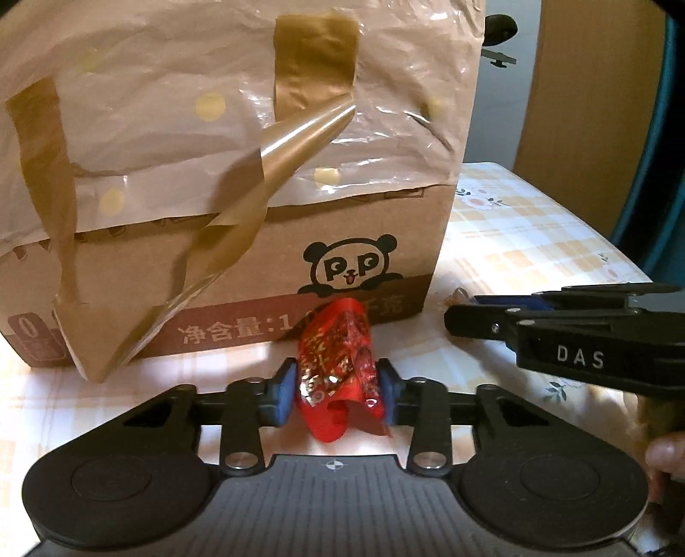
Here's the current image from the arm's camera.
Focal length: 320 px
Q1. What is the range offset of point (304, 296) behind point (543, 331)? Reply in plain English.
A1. My estimate is 1.4 in.

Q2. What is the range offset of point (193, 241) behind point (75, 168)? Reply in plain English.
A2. My estimate is 1.4 in.

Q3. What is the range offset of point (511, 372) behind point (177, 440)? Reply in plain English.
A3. My estimate is 2.9 in.

